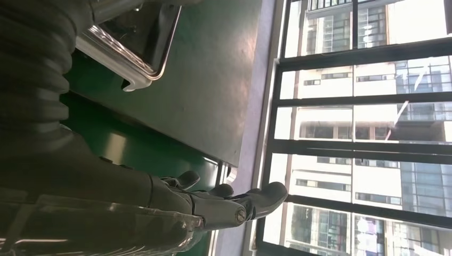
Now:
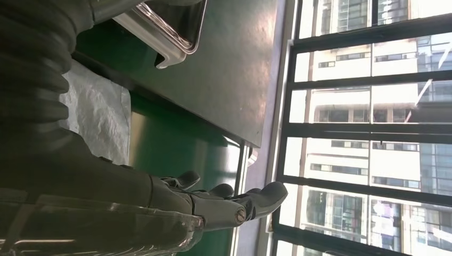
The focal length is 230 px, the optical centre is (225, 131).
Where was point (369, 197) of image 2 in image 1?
[352, 213]
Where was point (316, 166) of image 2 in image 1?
[302, 181]
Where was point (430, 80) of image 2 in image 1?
[407, 102]
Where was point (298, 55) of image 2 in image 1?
[283, 73]
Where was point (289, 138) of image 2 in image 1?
[274, 154]
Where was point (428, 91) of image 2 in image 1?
[407, 111]
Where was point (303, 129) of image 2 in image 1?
[288, 146]
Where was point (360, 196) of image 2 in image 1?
[345, 212]
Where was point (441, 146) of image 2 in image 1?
[419, 164]
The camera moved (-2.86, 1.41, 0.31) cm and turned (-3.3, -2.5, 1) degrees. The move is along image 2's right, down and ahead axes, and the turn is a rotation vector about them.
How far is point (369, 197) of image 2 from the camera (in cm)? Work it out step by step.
In image 1: (352, 213)
Lens distortion: small
Without the rotation = (352, 213) rotated by (3.3, 2.5, -1) degrees = (364, 198)
Parallax in x = 364 − 369 = -5 px, too small to triangulate
Depth ≈ 184.3 cm
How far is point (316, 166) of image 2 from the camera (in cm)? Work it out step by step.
In image 1: (302, 181)
Lens distortion: small
Without the rotation = (302, 181) rotated by (3.3, 2.5, -1) degrees = (313, 167)
Parallax in x = 313 − 316 = -3 px, too small to triangulate
Depth ≈ 205.8 cm
